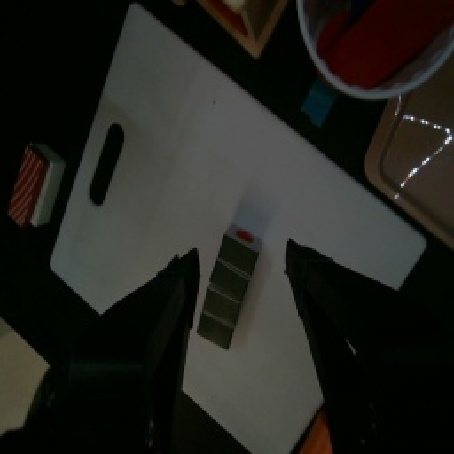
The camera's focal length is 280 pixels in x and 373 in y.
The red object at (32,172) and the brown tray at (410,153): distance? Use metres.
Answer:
0.399
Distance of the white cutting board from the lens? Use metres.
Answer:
0.293
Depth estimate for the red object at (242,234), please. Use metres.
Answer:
0.280
